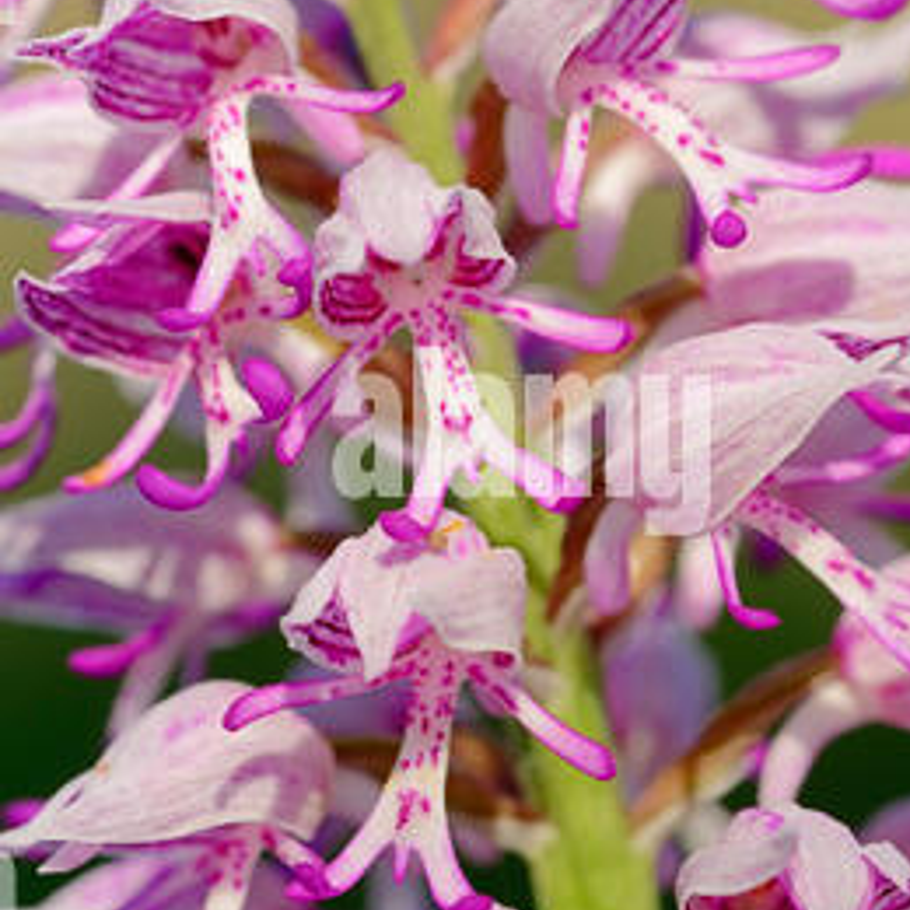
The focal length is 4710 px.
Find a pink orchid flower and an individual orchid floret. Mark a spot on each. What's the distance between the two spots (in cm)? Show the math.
Pink orchid flower: pixel (428, 299), depth ≈ 24.4 cm
Individual orchid floret: pixel (743, 481), depth ≈ 24.4 cm
Offset across the image ≈ 1.9 cm
Depth offset = 24.4 - 24.4 = 0.0 cm
Total distance = sqrt(offset across the image^2 + depth offset^2) = sqrt(1.9^2 + 0.0^2) = 1.9 cm
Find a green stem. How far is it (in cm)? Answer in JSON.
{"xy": [572, 803], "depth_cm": 25.5}
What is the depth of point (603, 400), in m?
0.26
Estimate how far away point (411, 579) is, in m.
0.24
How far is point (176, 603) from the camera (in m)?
0.28
